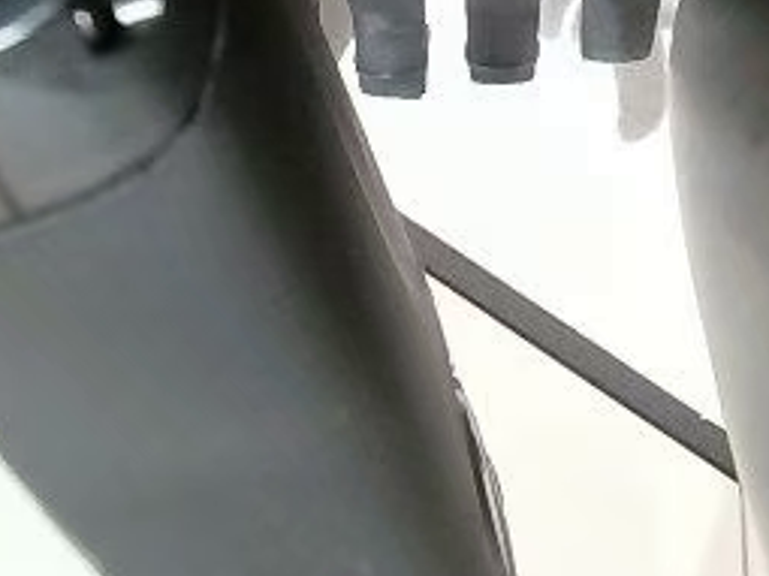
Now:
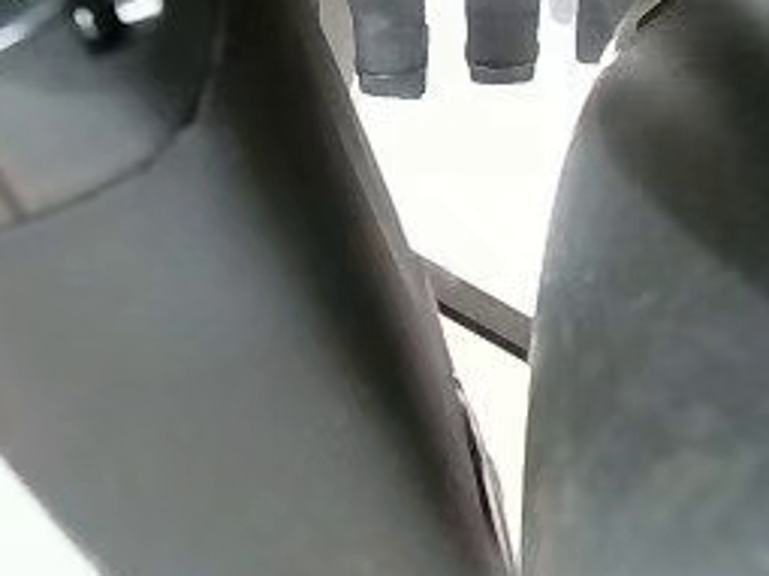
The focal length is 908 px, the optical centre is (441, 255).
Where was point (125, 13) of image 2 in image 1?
on the gripper
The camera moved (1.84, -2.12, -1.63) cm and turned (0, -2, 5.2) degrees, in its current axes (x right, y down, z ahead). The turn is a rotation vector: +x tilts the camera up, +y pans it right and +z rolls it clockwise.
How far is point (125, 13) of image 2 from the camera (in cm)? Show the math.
Match in image 1: it moves with the camera, so can't triangulate
Estimated depth ≈ 4.4 cm
